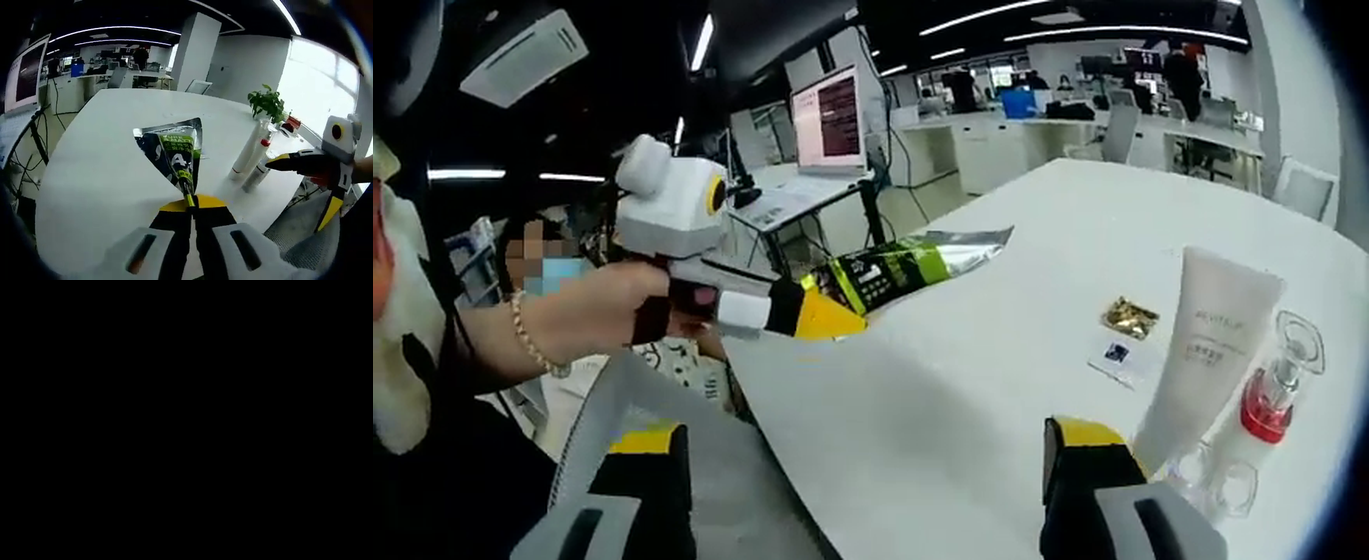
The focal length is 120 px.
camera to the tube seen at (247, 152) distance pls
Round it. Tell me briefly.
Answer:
Roughly 27 cm from the viewpoint.
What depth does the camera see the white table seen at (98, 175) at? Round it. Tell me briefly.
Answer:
I'd estimate 22 cm.
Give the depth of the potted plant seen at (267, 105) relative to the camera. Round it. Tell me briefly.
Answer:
Its depth is about 85 cm.
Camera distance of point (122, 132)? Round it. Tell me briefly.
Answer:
About 38 cm.
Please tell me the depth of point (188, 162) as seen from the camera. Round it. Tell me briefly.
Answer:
Roughly 12 cm.
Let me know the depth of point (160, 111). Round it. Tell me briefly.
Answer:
Maybe 62 cm.
